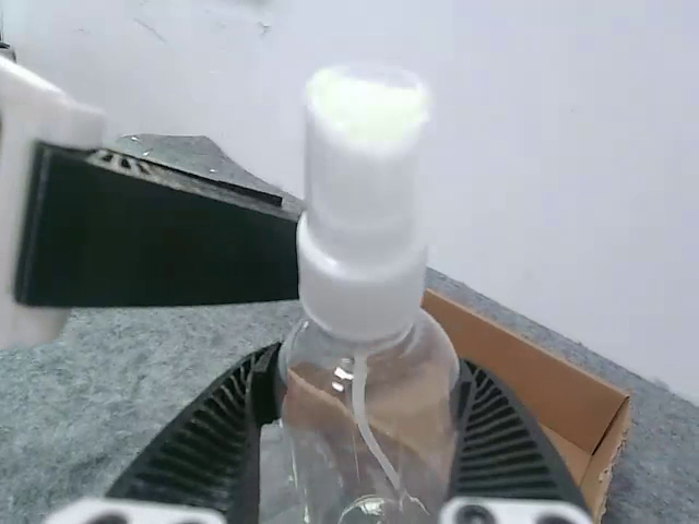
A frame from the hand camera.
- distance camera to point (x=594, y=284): 19.0 in
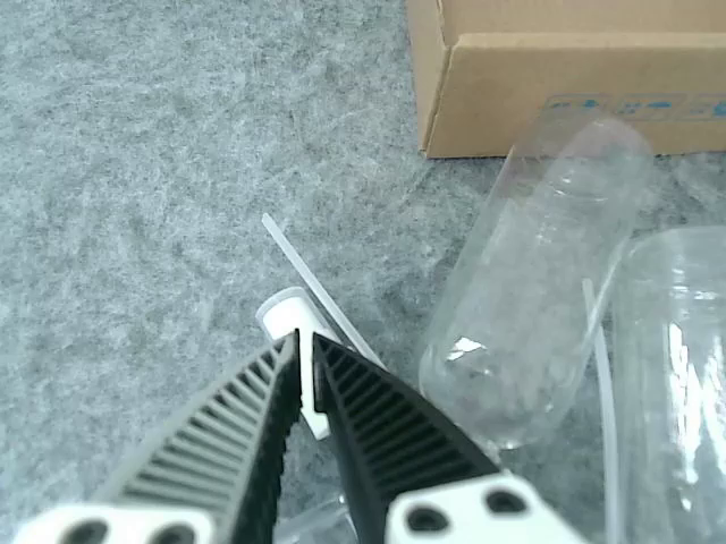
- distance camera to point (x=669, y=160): 6.5 in
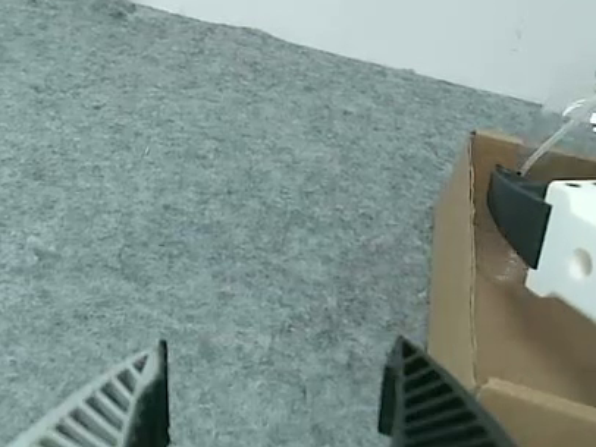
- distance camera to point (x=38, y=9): 19.1 in
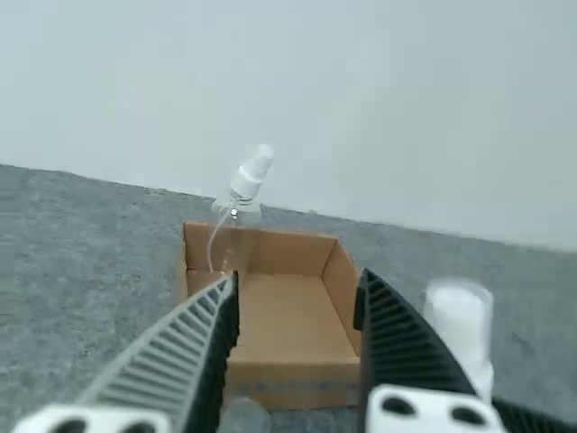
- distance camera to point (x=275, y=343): 15.8 in
